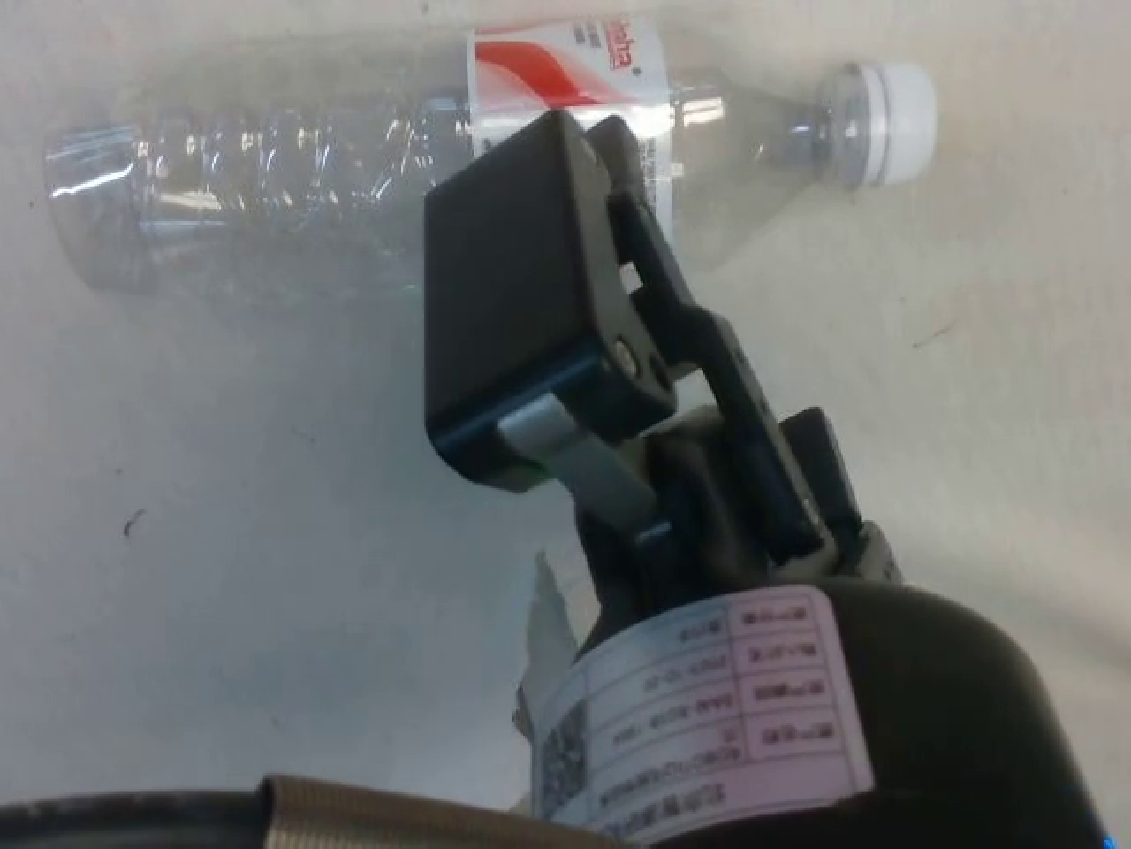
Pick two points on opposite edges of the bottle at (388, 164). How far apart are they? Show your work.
Real size ≈ 25.0 cm
Edge pixels: (49, 190), (935, 123)
Size in the image = √((935 - 49)² + (190 - 123)²) = 889 px
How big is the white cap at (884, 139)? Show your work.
Real size ≈ 3.1 cm
Edge pixels: (876, 63), (889, 183)
Size in the image = √((889 - 876)² + (183 - 63)²) = 121 px
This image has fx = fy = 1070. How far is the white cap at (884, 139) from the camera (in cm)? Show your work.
Distance from the camera = focal length · real size / size in the image = 1070 · 3.1 / 121 = 27.4 cm
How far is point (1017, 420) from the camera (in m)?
0.402
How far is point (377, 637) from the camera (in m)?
0.452
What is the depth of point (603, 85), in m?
0.261
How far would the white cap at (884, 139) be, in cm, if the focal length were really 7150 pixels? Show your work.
Distance from the camera = focal length · real size / size in the image = 7150 · 3.1 / 121 = 183.2 cm
